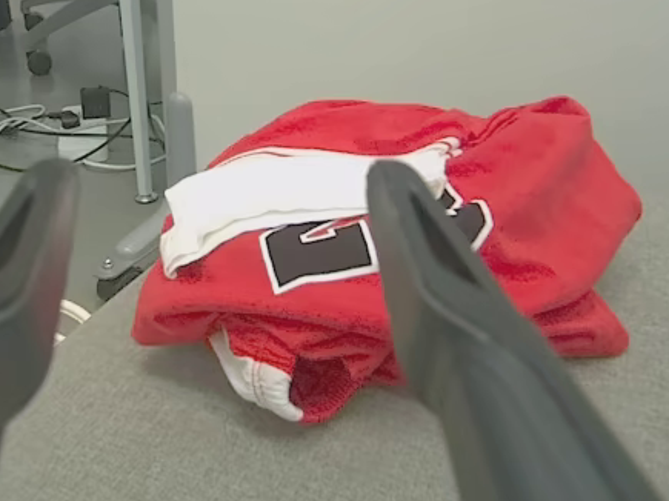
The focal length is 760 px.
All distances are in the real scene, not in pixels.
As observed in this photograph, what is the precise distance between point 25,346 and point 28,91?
179.1 centimetres

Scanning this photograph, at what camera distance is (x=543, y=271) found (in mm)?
324

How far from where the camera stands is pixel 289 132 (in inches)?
17.20

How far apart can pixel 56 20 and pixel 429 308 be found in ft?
6.51

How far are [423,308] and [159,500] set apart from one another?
238 mm

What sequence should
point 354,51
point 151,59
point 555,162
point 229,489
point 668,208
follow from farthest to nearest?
point 151,59, point 354,51, point 668,208, point 555,162, point 229,489

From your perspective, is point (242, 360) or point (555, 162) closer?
point (242, 360)

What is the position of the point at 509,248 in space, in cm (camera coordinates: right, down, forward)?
(7.0, -0.2, 31.5)

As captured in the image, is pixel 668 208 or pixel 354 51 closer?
pixel 668 208

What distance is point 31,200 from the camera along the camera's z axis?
9.3cm

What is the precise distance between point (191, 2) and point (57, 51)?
1.13m

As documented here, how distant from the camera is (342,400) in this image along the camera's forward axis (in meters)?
0.32

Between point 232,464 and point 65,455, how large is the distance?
72mm

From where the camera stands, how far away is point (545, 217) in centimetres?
34.0

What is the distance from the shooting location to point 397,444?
31.1cm

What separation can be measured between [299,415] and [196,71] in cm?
77.1

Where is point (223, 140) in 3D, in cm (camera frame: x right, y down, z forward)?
(-14.9, -14.9, 102.2)

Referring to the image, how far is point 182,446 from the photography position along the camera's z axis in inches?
12.31

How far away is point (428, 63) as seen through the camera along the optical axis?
2.755ft

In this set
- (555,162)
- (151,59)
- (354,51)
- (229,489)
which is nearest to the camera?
(229,489)

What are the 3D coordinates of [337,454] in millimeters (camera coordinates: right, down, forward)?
(1, 77, 308)

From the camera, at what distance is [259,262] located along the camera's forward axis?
1.007 ft
